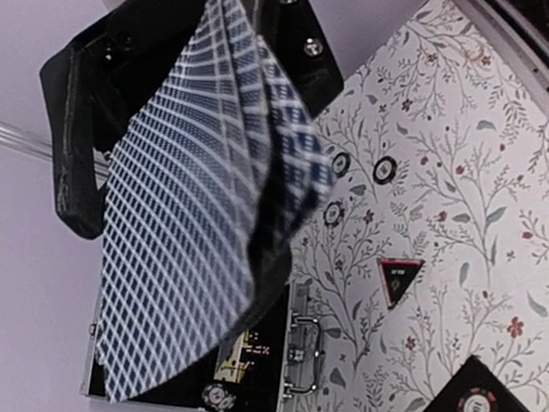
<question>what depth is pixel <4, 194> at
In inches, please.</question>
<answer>Around 27.5 in.</answer>
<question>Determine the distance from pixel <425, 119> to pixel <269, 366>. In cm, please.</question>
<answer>The distance is about 39.9 cm.</answer>
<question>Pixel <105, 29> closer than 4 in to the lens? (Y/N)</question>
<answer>N</answer>
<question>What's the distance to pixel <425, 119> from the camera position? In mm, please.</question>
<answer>Maybe 517 mm.</answer>
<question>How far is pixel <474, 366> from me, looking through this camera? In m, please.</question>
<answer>Roughly 0.354 m.</answer>
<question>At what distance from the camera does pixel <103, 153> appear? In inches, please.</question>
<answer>Roughly 5.5 in from the viewpoint.</answer>
